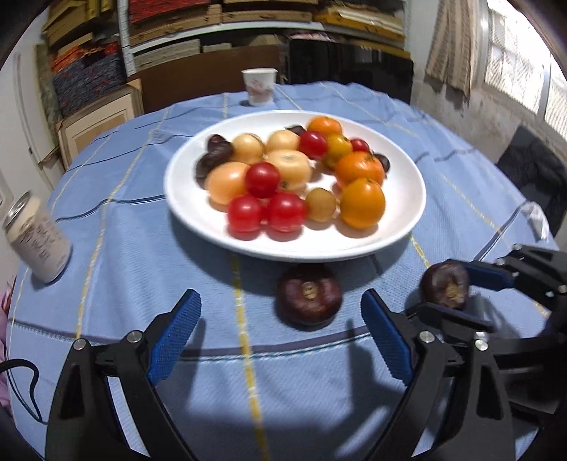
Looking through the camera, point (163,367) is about 6.5 cm away.
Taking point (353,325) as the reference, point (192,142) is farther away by 9.4 cm.
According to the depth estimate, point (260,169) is 15.9 cm from the camera.
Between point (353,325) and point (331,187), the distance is 13.4 cm.
